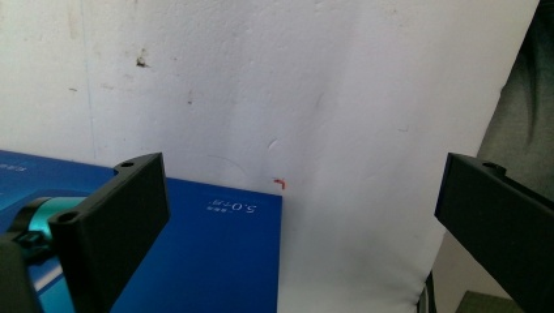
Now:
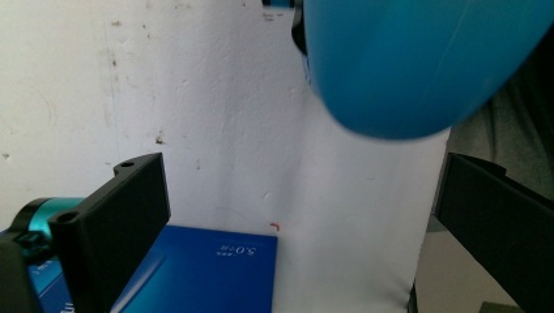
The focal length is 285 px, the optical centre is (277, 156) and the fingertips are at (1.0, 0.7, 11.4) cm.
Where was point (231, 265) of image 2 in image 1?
[226, 222]
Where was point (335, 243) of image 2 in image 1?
[349, 209]
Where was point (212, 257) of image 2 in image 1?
[203, 214]
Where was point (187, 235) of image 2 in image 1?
[173, 188]
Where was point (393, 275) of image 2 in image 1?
[407, 261]
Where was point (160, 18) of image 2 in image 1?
out of view
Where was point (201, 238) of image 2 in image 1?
[189, 190]
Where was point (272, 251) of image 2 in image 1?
[276, 213]
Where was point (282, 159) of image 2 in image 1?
[297, 98]
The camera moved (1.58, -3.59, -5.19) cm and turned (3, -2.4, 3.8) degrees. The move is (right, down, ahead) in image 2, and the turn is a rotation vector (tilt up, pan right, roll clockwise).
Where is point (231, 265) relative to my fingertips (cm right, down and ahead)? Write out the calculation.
Same point in image 1: (226, 222)
Lens distortion: small
With the camera's turn undone = (226, 222) rotated by (-3, 2.4, -3.8) degrees = (243, 240)
Parallax in y = 240 - 265 = -25 px
Pixels from centre = 240 - 156 = 84 px
Depth = (focal length · move down - pixels from centre · move ahead) / parallax = (285 · (-3.59) - 84 · (-5.19)) / (-25) = (-1023.15 - (-435.96)) / (-25) = -587.19 / (-25) = 23.5 cm
Right of the camera = (x - centre x) · depth / focal length = (231 - 277) · 23.5 / 285 = -3.8 cm
Down from the camera = (y - centre y) · depth / focal length = (265 - 156) · 23.5 / 285 = 9.0 cm
From the fingertips = (right, down, depth) - fingertips = (-3.8, 9.0, 23.5) - (1.0, 0.7, 11.4) = (-4.8, 8.3, 12.1) cm
Would the fingertips close on that exact spot? no
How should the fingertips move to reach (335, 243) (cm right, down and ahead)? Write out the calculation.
Same point in image 1: (349, 209)
Lens distortion: small
With the camera's turn undone = (349, 209) rotated by (-3, 2.4, -3.8) degrees = (367, 220)
Parallax in x = 367 - 335 = 32 px
Pixels from centre = 367 - 277 = 90 px
Depth = (focal length · move right - pixels from centre · move ahead) / parallax = (285 · 1.58 - 90 · (-5.19)) / 32 = (450.3 - (-467.1)) / 32 = 917.4 / 32 = 28.7 cm
Right of the camera = (x - centre x) · depth / focal length = (335 - 277) · 28.7 / 285 = 5.8 cm
Down from the camera = (y - centre y) · depth / focal length = (243 - 156) · 28.7 / 285 = 8.8 cm
From the fingertips = (right, down, depth) - fingertips = (5.8, 8.8, 28.7) - (1.0, 0.7, 11.4) = (4.8, 8.1, 17.3) cm
Would the fingertips close on that exact spot? no
